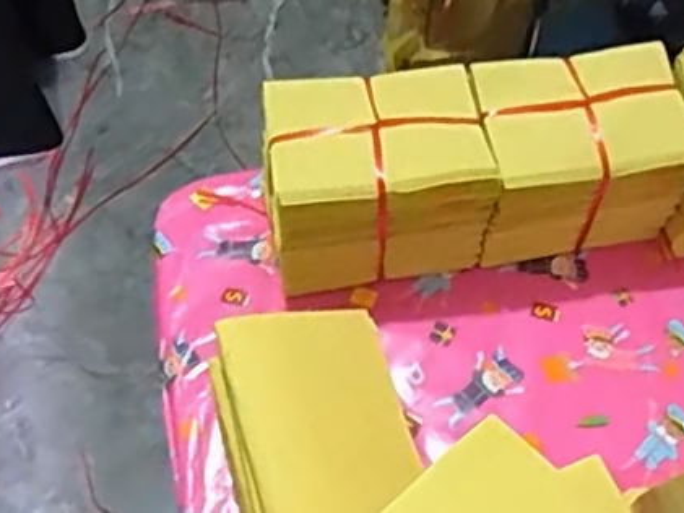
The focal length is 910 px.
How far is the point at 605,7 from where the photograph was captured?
1339mm

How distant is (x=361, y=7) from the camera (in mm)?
1923

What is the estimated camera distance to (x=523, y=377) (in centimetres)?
72.2

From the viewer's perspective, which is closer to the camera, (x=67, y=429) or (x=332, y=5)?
(x=67, y=429)

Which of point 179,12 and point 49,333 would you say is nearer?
point 49,333

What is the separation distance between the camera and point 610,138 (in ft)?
2.27

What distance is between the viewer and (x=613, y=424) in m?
0.70

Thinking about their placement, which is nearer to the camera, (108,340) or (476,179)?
(476,179)

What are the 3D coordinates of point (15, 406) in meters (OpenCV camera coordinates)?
(-0.533, 0.245, 1.498)

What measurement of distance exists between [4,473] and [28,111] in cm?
70.7

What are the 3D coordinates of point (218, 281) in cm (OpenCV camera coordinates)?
(-10.4, 2.1, 76.9)

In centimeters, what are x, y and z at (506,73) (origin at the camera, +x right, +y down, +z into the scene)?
(13.0, -14.5, 71.8)

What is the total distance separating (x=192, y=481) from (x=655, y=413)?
36.1 centimetres

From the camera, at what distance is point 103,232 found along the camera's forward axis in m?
1.64

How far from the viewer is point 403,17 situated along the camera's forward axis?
1752 millimetres

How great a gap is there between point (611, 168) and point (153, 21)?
1.42m

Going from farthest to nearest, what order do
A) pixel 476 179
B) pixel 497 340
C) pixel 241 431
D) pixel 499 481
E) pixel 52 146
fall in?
pixel 52 146 > pixel 497 340 > pixel 476 179 > pixel 241 431 > pixel 499 481

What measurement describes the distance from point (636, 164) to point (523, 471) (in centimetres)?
29.7

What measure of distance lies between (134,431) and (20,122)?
0.66 m

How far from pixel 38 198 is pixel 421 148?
119.7 cm

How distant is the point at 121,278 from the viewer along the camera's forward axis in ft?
5.23

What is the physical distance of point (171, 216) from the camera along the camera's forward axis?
0.79m

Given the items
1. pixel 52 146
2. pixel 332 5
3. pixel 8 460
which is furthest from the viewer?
pixel 332 5
